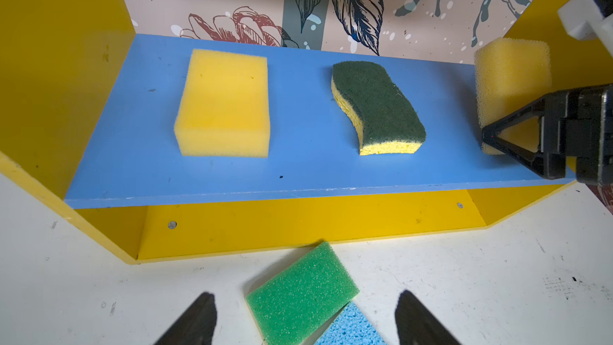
Q: Scanning the gripper left-to-right across the camera view, does it line up with the shelved yellow sponge at 223,113 before or after crossing where it is now?
[A] before
[B] after
A: A
Q: After mirroring the image top-to-bottom, on which side of the gripper, right or left, would the shelved yellow sponge at 223,113 sit?
[A] right
[B] left
A: B
